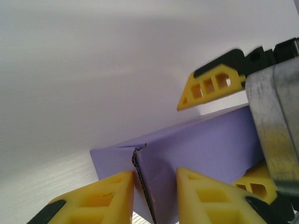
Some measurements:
> Are the gripper fingertips closer than 4.9 cm to the paper box at pixel (200, 145)? (Y/N)
Y.
